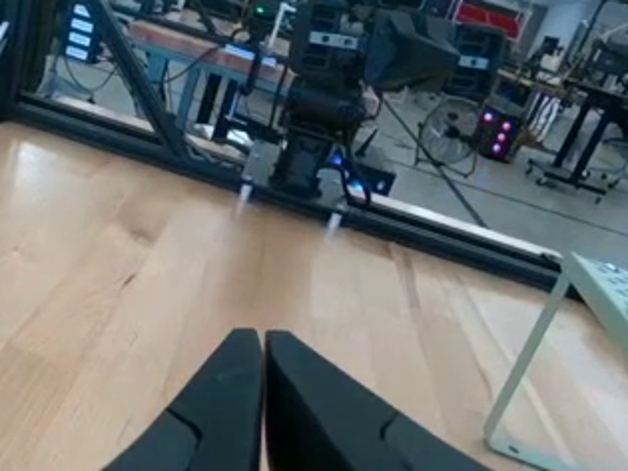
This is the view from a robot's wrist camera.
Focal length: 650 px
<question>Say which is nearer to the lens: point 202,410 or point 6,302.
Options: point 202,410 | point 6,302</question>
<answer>point 202,410</answer>
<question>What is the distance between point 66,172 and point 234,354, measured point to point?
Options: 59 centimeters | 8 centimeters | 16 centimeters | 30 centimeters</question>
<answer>59 centimeters</answer>
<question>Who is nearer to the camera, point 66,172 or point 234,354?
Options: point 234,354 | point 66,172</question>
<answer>point 234,354</answer>
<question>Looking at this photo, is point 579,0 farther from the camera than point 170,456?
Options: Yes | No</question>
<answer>Yes</answer>
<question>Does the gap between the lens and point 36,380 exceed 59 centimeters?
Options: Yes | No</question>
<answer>No</answer>
